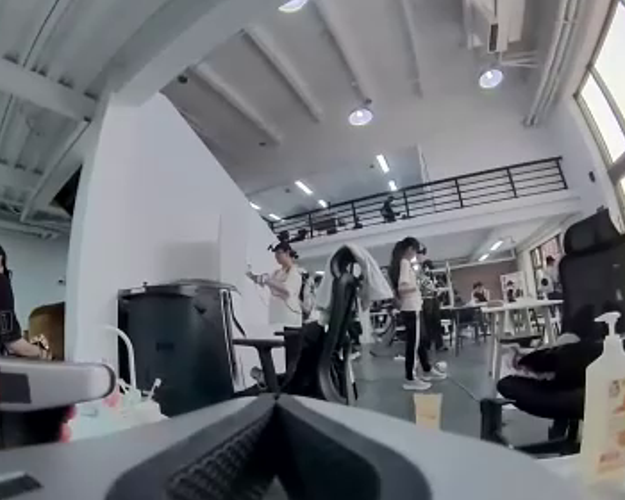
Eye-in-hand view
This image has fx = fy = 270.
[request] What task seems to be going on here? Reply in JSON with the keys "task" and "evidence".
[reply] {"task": "unclear", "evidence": "People are standing around a large workspace with desks and office chairs, but no handling of an object by the gripper can be seen."}
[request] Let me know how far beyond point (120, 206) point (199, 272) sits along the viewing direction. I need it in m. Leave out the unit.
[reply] 1.47
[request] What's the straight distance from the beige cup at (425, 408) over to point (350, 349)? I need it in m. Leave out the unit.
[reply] 0.85
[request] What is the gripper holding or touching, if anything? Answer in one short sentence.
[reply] The gripper doesn't appear to be holding anything that can be seen.
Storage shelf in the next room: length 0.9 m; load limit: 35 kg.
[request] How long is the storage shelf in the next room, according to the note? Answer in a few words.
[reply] 0.9 m
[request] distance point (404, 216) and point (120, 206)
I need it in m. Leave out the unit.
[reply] 5.68
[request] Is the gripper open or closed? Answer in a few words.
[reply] Can't tell from this view.
